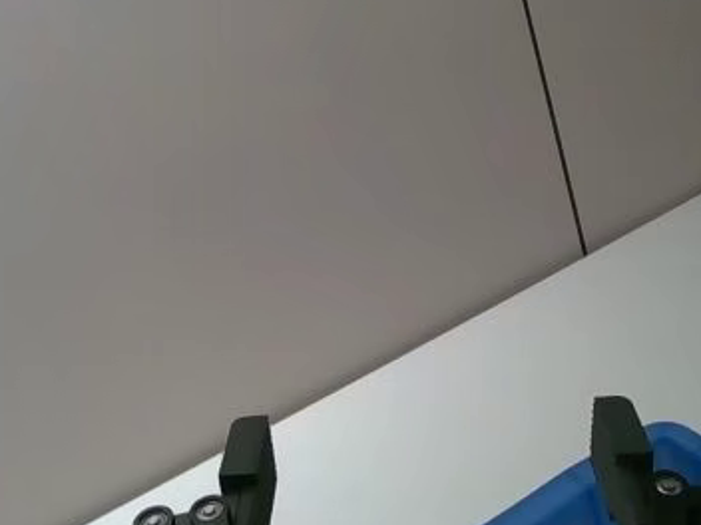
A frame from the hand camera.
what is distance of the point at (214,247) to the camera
approximately 0.537 m
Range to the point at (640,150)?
approximately 0.663 m
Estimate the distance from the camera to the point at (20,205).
approximately 0.481 m
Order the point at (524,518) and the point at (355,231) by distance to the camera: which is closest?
the point at (524,518)
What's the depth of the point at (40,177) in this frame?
approximately 0.481 m
